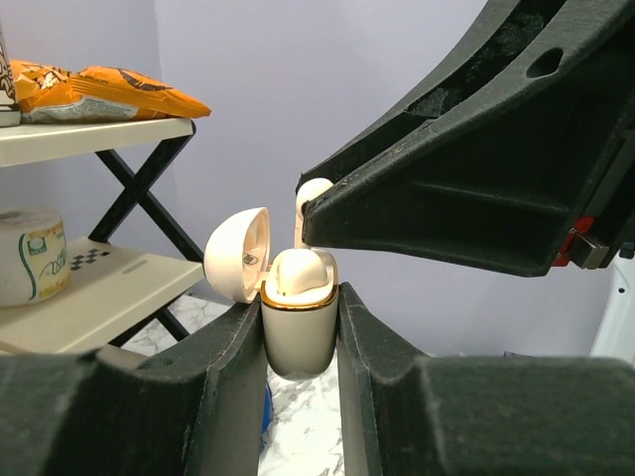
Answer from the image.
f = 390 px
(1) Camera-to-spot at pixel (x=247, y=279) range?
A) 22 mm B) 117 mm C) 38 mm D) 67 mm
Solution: B
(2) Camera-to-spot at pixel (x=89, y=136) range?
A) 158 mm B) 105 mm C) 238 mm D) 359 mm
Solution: D
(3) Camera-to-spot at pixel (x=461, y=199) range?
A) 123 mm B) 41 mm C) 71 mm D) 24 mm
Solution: A
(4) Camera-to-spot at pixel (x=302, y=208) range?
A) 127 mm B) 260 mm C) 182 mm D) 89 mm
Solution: A
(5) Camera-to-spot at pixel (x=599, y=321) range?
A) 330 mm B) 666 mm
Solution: B
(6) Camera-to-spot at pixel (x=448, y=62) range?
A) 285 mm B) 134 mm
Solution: B
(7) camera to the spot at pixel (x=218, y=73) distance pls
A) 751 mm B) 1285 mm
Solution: A
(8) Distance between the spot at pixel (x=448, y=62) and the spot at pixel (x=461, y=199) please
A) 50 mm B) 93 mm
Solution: A
